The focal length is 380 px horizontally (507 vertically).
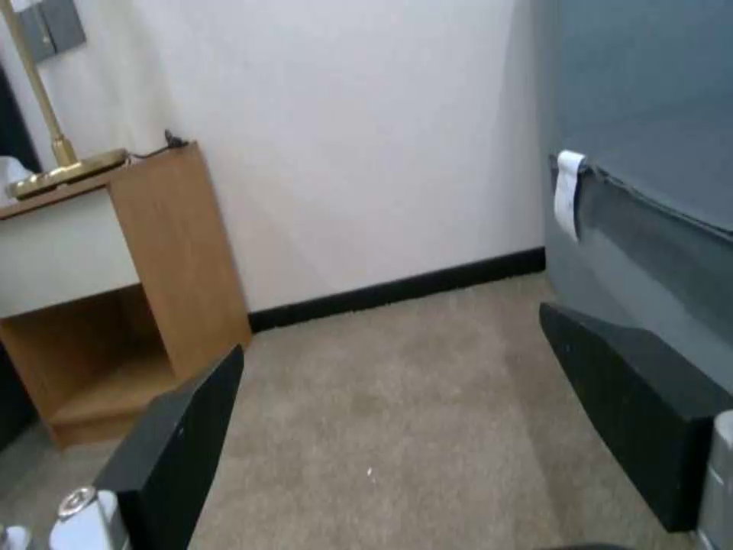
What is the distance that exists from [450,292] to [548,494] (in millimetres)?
511

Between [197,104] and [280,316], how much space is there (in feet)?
1.522

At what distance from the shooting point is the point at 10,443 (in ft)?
3.173

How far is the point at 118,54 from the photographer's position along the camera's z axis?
0.911 meters

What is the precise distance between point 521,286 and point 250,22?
0.788 m

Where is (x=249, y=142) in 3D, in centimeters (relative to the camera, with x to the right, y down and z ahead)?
(-29.0, -23.7, 93.2)

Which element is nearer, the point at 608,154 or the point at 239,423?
the point at 608,154

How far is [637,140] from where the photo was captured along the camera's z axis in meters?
0.486

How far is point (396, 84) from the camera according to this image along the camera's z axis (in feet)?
2.796

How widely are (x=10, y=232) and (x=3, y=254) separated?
4.4 centimetres

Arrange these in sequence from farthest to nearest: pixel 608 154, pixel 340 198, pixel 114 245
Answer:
pixel 340 198, pixel 114 245, pixel 608 154

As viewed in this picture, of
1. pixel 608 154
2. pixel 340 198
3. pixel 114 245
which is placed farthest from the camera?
pixel 340 198

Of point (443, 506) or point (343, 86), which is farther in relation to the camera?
point (343, 86)

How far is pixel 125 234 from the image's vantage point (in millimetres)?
697

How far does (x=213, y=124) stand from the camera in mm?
929

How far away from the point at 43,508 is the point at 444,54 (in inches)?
42.66

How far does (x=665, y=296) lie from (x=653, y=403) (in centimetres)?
32.9

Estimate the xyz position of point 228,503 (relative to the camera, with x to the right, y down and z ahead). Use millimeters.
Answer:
(-232, 298, 631)

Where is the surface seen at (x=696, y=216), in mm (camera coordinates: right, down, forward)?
(262, -31, 294)

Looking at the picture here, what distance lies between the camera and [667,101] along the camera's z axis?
0.615m

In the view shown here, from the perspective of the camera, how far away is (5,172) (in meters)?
0.950

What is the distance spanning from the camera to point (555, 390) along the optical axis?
63.6 centimetres

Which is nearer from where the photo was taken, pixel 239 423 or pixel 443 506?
pixel 443 506
